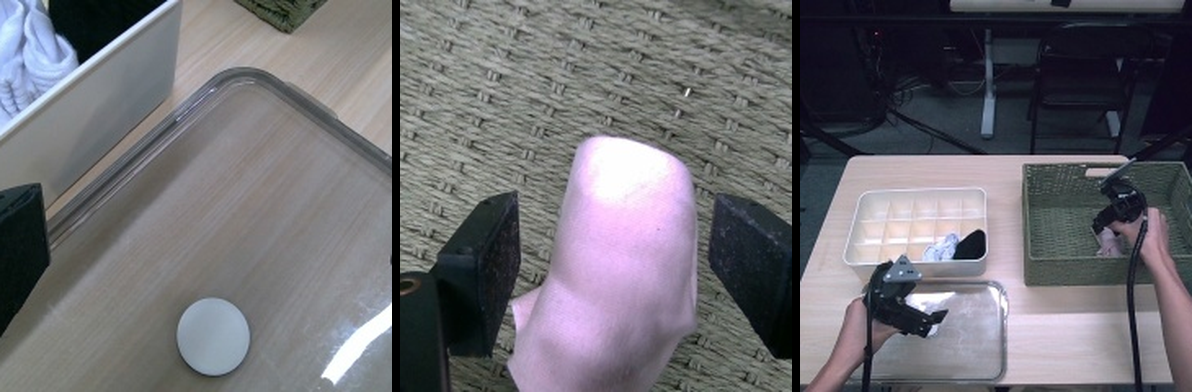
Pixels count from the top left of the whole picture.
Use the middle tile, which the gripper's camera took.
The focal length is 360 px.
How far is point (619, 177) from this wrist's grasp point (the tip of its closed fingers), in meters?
0.013

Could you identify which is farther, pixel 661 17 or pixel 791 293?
pixel 661 17

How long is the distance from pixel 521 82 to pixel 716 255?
0.102 metres

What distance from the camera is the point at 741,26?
14.7 centimetres

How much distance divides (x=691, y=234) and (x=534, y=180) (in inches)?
3.02

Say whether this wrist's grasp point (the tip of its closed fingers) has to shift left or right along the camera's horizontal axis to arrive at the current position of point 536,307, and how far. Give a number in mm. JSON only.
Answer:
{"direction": "left", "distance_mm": 22}

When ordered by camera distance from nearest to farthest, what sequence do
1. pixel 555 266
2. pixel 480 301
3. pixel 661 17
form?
pixel 480 301, pixel 555 266, pixel 661 17

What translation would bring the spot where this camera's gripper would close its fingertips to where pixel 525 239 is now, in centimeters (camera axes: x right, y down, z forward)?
(-3.5, 1.2, 3.7)

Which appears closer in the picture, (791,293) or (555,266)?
(791,293)

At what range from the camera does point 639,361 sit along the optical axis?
105mm

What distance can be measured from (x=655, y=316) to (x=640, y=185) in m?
0.039

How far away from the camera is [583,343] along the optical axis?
0.102 m

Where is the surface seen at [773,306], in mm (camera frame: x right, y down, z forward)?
(37, 23, 74)

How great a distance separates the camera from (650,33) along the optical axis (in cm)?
14.7

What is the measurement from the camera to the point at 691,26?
14.7 cm

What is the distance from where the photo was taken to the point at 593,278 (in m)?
0.103

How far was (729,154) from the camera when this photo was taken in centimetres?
14.8

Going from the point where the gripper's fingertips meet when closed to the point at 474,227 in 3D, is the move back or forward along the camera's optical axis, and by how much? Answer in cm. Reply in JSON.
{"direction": "back", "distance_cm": 3.4}

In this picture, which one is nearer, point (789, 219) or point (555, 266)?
point (555, 266)

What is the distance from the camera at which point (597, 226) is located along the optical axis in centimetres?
10.6

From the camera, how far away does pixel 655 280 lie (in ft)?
0.344

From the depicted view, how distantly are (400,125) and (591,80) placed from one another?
0.083m

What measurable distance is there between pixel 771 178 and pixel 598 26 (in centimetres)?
9.5

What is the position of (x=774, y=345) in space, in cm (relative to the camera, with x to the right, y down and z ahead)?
(3.7, 3.1, 7.5)

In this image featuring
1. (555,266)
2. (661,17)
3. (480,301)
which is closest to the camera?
(480,301)

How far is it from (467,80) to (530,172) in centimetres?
4.7

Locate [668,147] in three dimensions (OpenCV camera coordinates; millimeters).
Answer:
(30, -20, 148)
